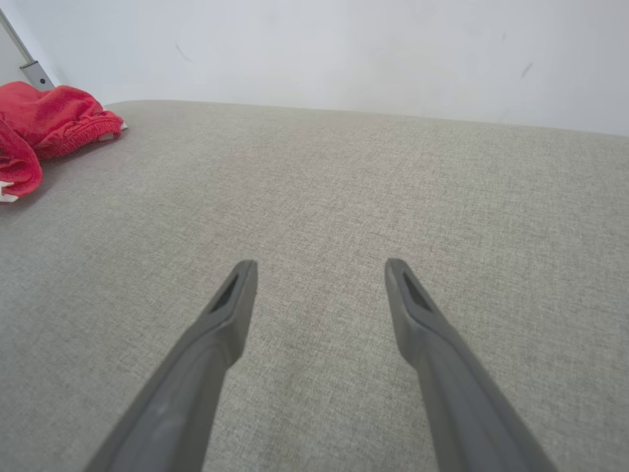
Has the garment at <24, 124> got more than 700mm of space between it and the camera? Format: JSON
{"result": false}
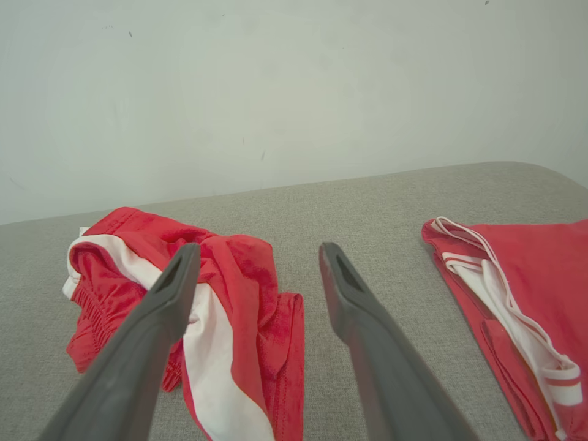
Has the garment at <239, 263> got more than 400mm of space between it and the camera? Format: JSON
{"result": false}
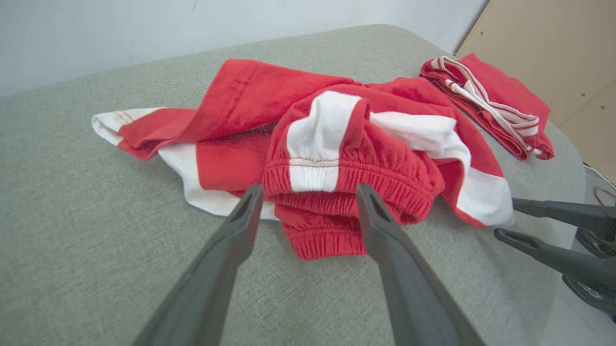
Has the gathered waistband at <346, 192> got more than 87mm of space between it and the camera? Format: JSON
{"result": true}
